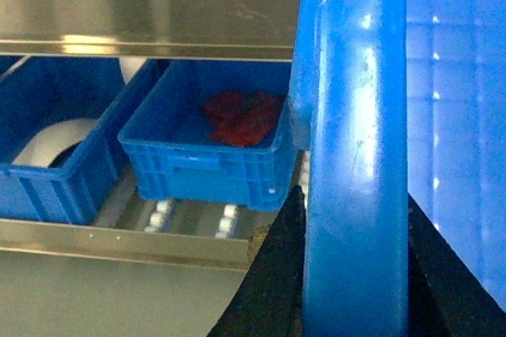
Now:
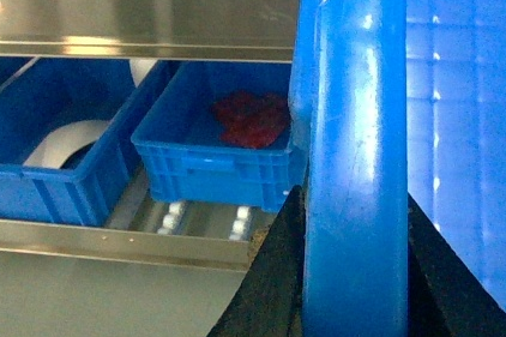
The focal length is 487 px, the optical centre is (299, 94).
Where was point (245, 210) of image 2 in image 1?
[231, 208]
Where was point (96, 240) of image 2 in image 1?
[84, 238]
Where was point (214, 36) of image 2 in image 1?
[190, 34]
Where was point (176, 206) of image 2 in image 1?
[164, 205]
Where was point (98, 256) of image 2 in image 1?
[86, 253]
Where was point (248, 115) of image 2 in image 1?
[237, 113]
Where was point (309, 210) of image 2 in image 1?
on the gripper
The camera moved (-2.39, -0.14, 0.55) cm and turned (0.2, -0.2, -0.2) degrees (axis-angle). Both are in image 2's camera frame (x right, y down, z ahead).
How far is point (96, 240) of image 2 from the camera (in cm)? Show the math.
In image 1: (84, 238)
Lens distortion: small
Without the rotation = (84, 238) rotated by (-0.2, 0.2, 0.2) degrees = (85, 239)
Disparity in x = 85 - 96 = -11 px
Pixels from centre = 85 - 299 = -214 px
Depth = (focal length × move right - pixels from centre × move ahead) / disparity = (487 × (-2.39) - (-214) × 0.55) / (-11) = (-1163.93 - (-117.7)) / (-11) = -1046.23 / (-11) = 95.1 cm
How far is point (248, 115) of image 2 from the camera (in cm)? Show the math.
In image 1: (237, 113)
Lens distortion: small
Without the rotation = (237, 113) rotated by (-0.2, 0.2, 0.2) degrees = (239, 114)
Disparity in x = 239 - 248 = -9 px, too small to triangulate
Estimated depth ≈ 120.5 cm
